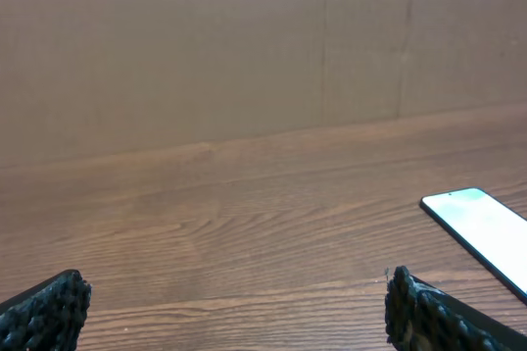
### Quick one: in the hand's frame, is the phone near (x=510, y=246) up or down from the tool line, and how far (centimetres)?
12.0 centimeters down

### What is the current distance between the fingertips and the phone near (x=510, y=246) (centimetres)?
33.1 centimeters

